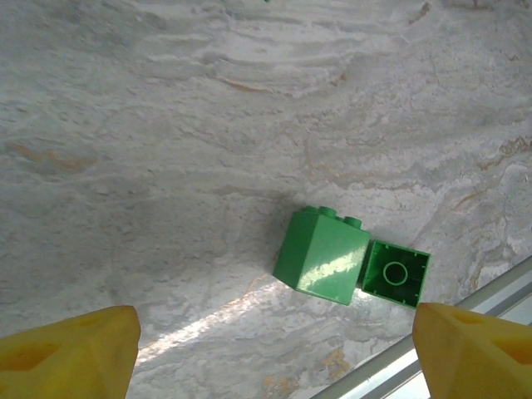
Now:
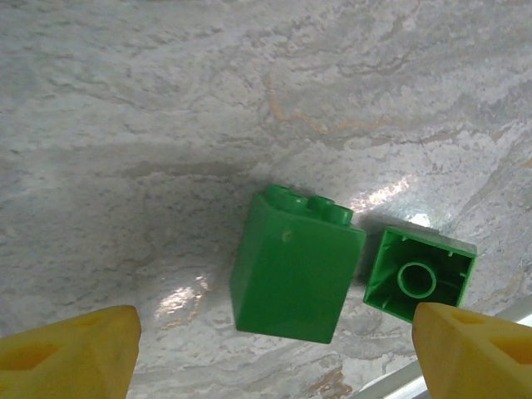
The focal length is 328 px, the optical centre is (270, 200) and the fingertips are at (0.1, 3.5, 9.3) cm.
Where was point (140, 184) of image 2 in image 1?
[224, 200]
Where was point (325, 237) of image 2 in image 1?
[349, 233]
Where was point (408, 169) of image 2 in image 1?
[385, 205]
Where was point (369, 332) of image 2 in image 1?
[361, 319]
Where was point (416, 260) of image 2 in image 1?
[395, 260]
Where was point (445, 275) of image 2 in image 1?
[412, 272]
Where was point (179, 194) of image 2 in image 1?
[247, 209]
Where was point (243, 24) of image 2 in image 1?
[295, 109]
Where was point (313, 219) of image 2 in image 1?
[342, 222]
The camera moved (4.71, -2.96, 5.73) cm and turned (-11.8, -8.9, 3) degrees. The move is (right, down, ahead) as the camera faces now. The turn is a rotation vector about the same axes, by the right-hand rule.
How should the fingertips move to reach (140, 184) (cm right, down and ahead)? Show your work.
Same point in image 1: (224, 200)
Lens distortion: small
With the camera's turn undone = (224, 200) rotated by (11.8, 8.9, -3) degrees = (273, 133)
Disparity in x = 273 - 140 = 133 px
Pixels from centre = 273 - 270 = 3 px
Depth = (focal length * move right - pixels from centre * move ahead) / disparity = (328 * 4.71 - 3 * 5.73) / 133 = (1544.88 - 17.19) / 133 = 1527.69 / 133 = 11.5 cm
Right of the camera = (x - centre x) * depth / focal length = (140 - 270) * 11.5 / 328 = -4.6 cm
Down from the camera = (y - centre y) * depth / focal length = (184 - 200) * 11.5 / 328 = -0.6 cm
From the fingertips = (right, down, depth) - fingertips = (-4.6, -0.6, 11.5) - (0.1, 3.5, 9.3) = (-4.7, -4.1, 2.2) cm
Between the fingers? no
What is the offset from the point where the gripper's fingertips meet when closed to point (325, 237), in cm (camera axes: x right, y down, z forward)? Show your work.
Same point in image 1: (349, 233)
Lens distortion: small
With the camera's turn undone = (349, 233) rotated by (11.8, 8.9, -3) degrees = (406, 159)
Disparity in x = 406 - 325 = 81 px
Pixels from centre = 406 - 270 = 136 px
Depth = (focal length * move right - pixels from centre * move ahead) / disparity = (328 * 4.71 - 136 * 5.73) / 81 = (1544.88 - 779.28) / 81 = 765.6 / 81 = 9.5 cm
Right of the camera = (x - centre x) * depth / focal length = (325 - 270) * 9.5 / 328 = 1.6 cm
Down from the camera = (y - centre y) * depth / focal length = (237 - 200) * 9.5 / 328 = 1.1 cm
From the fingertips = (right, down, depth) - fingertips = (1.6, 1.1, 9.5) - (0.1, 3.5, 9.3) = (1.5, -2.4, 0.2) cm
Between the fingers? no
